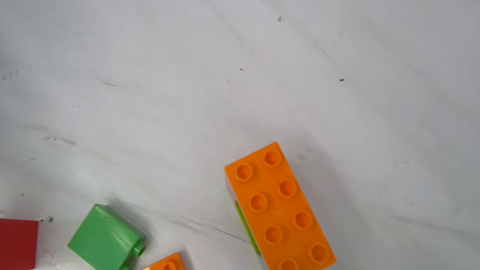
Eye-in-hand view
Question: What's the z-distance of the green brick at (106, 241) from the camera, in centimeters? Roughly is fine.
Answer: Approximately 18cm.

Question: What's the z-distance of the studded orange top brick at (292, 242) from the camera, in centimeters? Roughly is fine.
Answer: Approximately 14cm.

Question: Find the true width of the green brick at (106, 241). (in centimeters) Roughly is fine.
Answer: Approximately 4cm.

